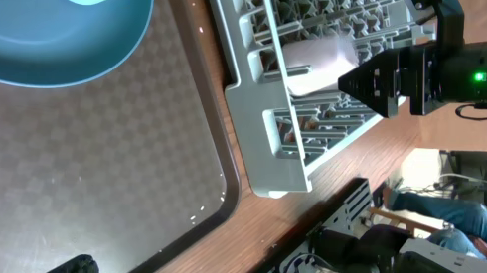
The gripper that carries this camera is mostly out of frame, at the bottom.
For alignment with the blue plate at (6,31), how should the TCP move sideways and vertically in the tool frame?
Left: 0.196 m / up: 0.049 m
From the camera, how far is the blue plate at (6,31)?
Approx. 0.264 m
